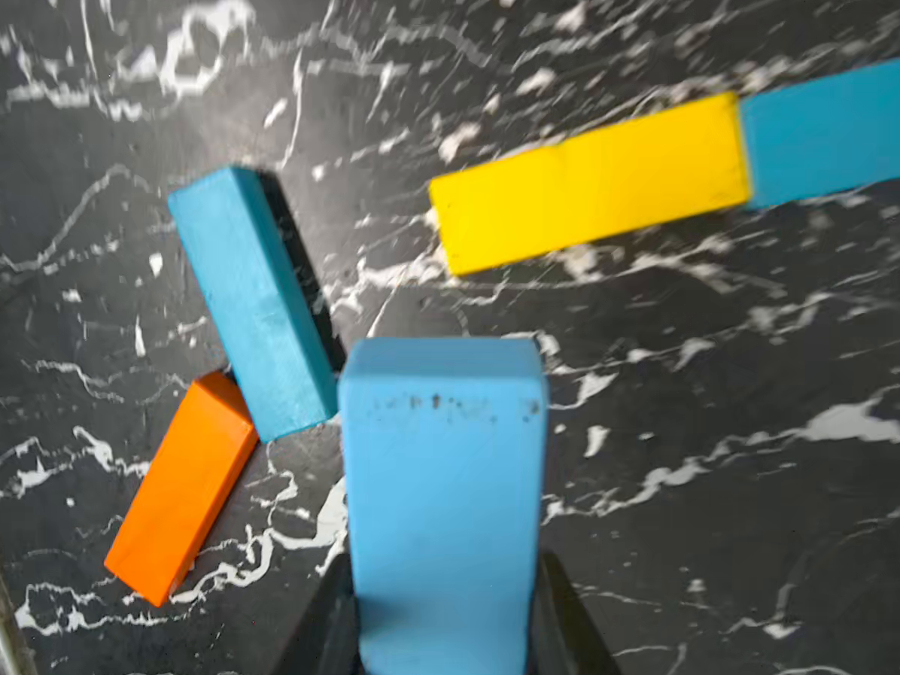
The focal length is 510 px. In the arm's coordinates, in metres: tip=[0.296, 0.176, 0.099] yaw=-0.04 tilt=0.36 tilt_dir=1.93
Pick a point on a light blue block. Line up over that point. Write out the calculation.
Light blue block: at (442, 481)
Spot straight below the gripper: (453, 577)
Gap right in the image: about 0.003 m
Gap up in the image: about 0.030 m
Image right, in the arm's axes = (cos(yaw), sin(yaw)) = (cos(-0.04), sin(-0.04)) = (0.999, -0.040)
Image up, in the arm's axes = (-sin(yaw), cos(yaw)) = (0.040, 0.999)
Move = gap right * image right + gap up * image up = 0.003 * (0.999, -0.040) + 0.030 * (0.040, 0.999) = (0.004, 0.030) m
Target = tip + move = (0.296, 0.176) + (0.004, 0.030) = (0.300, 0.206) m
Length of the move = sqrt(0.004^2 + 0.030^2) = 0.030 m
Lined up to begin with (within 0.02 m)? 0.030 >= 0.02, so no
